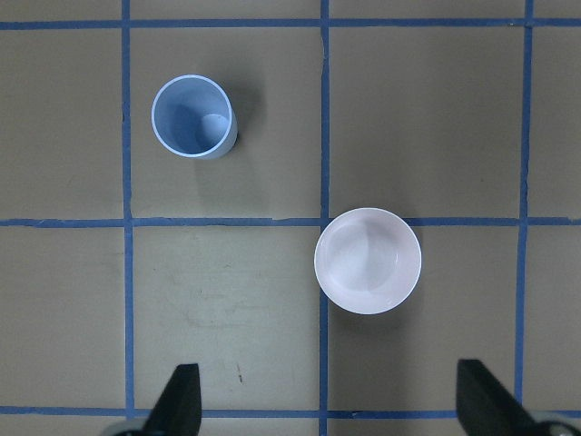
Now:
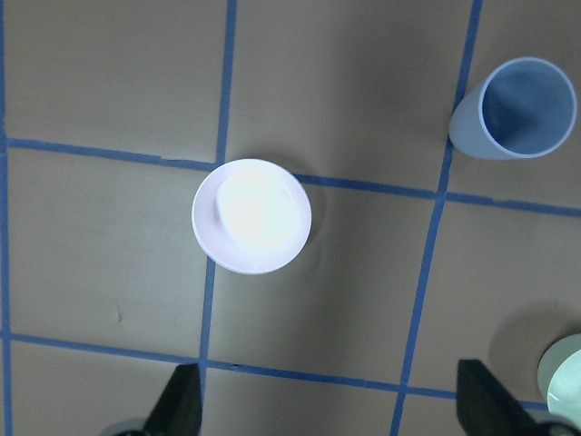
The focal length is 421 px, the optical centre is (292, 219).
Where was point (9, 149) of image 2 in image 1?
[135, 228]
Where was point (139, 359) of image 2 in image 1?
[262, 417]
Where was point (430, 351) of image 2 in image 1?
[539, 369]
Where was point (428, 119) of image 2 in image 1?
[500, 158]
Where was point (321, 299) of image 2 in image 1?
[431, 332]
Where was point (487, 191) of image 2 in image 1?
[563, 213]
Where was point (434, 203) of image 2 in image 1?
[518, 229]
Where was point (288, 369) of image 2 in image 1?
[408, 407]
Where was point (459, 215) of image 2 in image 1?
[543, 238]
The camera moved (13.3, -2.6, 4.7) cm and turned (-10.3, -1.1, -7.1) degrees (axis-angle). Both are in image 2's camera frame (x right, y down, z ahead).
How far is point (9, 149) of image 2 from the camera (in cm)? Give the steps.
Match in image 1: (135, 228)
Lens distortion: small
With the camera's turn undone = (135, 228) rotated by (10.3, 1.1, 7.1) degrees = (146, 133)
Shift in x = 146 - 9 = 137 px
Pixels from centre = 146 - 292 = -146 px
Depth = (focal length * move right - pixels from centre * move ahead) / shift = (421 * 13.3 - (-146) * 4.7) / 137 = (5599.3 - (-686.2)) / 137 = 6285.5 / 137 = 45.9 cm
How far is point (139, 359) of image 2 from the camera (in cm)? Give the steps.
Match in image 1: (262, 417)
Lens distortion: small
With the camera's turn undone = (262, 417) rotated by (10.3, 1.1, 7.1) degrees = (254, 327)
Shift in x = 254 - 139 = 115 px
Pixels from centre = 254 - 292 = -38 px
Depth = (focal length * move right - pixels from centre * move ahead) / shift = (421 * 13.3 - (-38) * 4.7) / 115 = (5599.3 - (-178.6)) / 115 = 5777.9 / 115 = 50.2 cm
